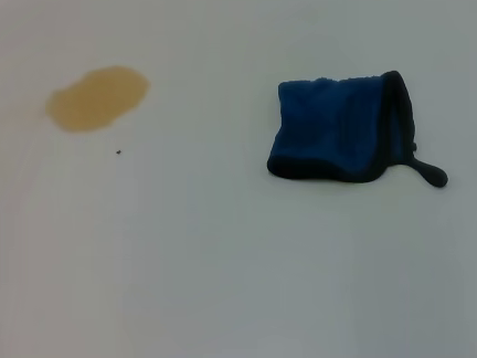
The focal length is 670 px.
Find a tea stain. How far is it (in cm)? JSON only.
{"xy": [97, 98], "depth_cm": 61.9}
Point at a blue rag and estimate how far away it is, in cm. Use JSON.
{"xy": [339, 129], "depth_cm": 57.4}
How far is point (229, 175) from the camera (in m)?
0.570
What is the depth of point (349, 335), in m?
0.489
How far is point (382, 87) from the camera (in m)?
0.591
